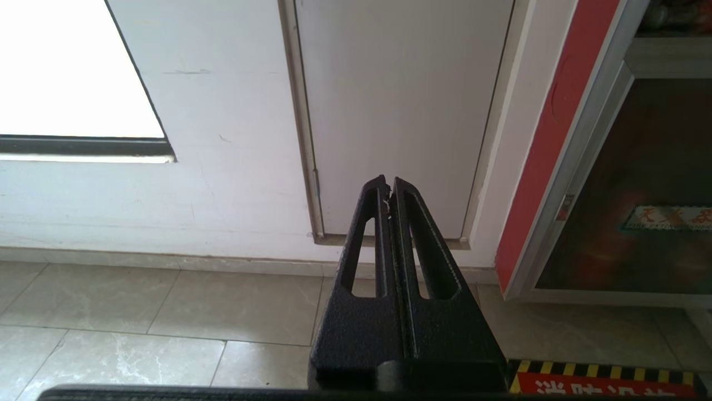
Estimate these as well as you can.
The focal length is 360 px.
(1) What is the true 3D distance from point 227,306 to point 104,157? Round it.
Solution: 66 cm
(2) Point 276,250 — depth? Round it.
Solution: 139 cm
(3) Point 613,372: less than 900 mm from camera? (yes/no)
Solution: No
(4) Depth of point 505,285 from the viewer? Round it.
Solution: 117 cm
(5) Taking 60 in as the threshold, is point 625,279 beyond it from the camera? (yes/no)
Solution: No
